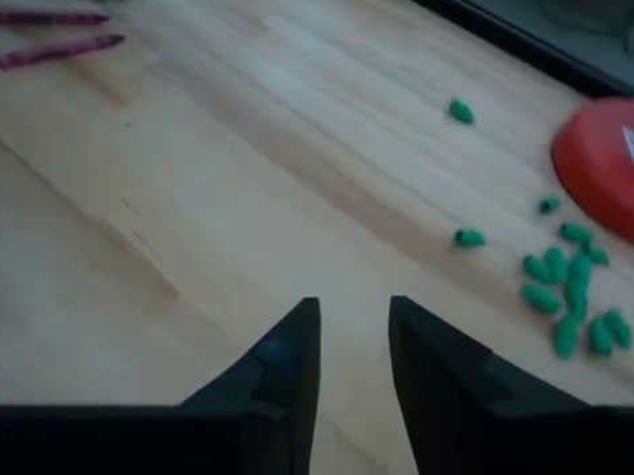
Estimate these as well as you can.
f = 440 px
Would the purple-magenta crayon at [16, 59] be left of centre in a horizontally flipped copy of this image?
No.
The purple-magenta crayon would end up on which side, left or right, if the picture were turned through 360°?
Left.
